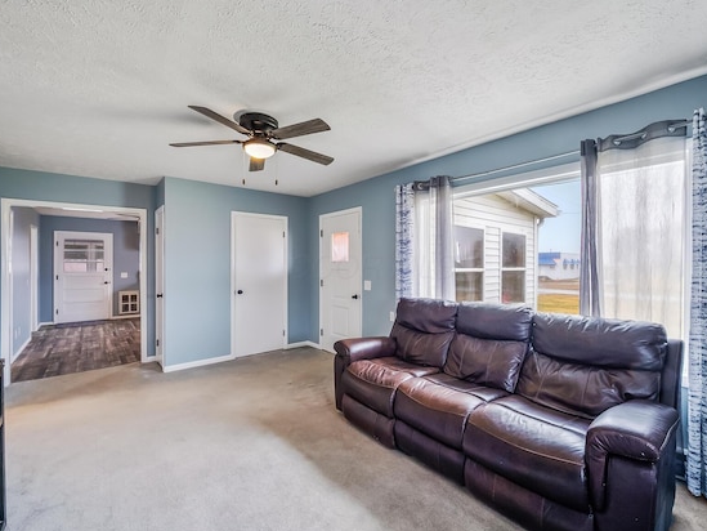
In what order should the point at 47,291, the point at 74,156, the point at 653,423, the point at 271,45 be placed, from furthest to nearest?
the point at 47,291
the point at 74,156
the point at 271,45
the point at 653,423

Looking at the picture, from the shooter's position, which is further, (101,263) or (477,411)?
(101,263)

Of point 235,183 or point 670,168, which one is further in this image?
point 235,183

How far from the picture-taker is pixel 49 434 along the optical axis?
113 inches

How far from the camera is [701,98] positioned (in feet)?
6.52

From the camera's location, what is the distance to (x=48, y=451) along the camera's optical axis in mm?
2613

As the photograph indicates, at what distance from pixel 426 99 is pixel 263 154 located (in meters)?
1.22

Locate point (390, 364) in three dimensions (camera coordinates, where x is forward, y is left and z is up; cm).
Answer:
(299, -33, -83)

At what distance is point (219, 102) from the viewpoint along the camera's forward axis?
8.03ft

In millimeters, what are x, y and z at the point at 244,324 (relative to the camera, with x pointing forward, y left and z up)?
(5168, 1542, -836)

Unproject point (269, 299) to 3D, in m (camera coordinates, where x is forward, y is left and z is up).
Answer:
(5.40, 1.23, -0.51)

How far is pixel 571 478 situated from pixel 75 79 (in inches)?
132

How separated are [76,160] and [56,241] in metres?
5.23

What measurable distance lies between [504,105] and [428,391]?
6.74ft

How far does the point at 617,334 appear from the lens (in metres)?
2.03

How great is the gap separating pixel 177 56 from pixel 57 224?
797cm

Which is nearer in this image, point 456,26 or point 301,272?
point 456,26

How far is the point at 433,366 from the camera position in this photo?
9.51 ft

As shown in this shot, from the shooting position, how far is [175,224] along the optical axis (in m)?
4.59

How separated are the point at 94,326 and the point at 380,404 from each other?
7.33 m

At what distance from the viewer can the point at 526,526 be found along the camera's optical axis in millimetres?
1687

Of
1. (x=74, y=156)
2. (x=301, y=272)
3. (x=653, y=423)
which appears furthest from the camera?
(x=301, y=272)

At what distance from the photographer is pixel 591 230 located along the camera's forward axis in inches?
92.2
